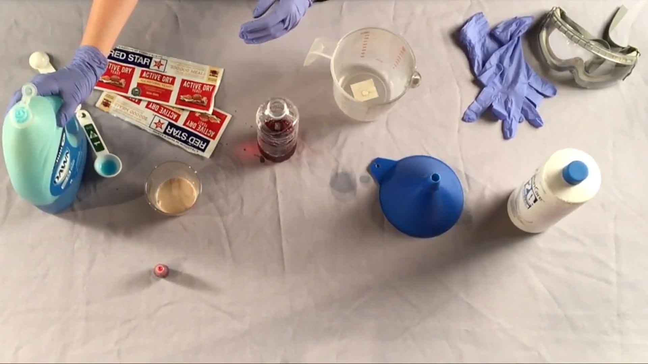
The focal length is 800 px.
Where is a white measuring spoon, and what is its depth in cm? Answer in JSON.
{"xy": [86, 122], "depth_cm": 129.6}
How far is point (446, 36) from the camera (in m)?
1.374
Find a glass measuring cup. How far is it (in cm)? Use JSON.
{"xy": [367, 70], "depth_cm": 134.3}
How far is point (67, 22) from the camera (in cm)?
135.5
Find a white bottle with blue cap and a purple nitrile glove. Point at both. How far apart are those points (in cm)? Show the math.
White bottle with blue cap: pixel (555, 190), depth ≈ 114.3 cm
Purple nitrile glove: pixel (486, 49), depth ≈ 136.9 cm
Difference in the image plane ≈ 24.7 cm
Depth difference = 136.9 - 114.3 = 22.6 cm
Straight-line distance = √(difference in the image plane² + depth difference²) = √(24.7² + 22.6²) = 33.5 cm
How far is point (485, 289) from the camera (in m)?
1.245
